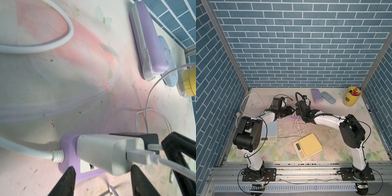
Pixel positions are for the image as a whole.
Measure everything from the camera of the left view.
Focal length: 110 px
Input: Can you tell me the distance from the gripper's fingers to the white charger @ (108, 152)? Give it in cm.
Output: 1.5 cm, roughly.
